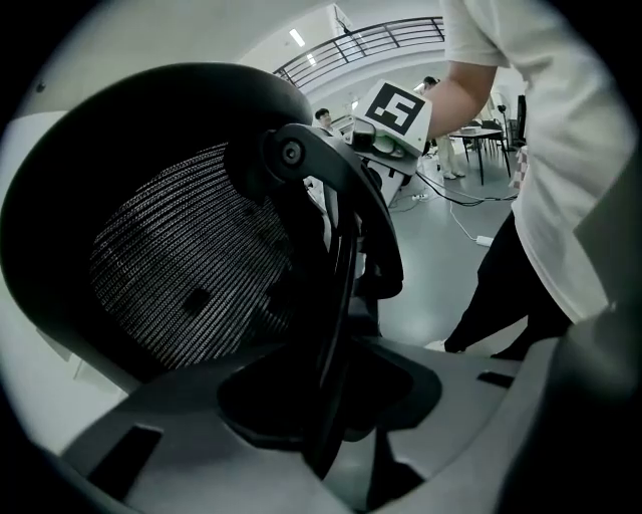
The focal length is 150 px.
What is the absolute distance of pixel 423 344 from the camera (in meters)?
0.752

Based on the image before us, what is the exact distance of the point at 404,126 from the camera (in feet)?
0.411

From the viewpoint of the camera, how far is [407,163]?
0.161 m

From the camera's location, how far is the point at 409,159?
0.159 meters

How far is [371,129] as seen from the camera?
137 mm
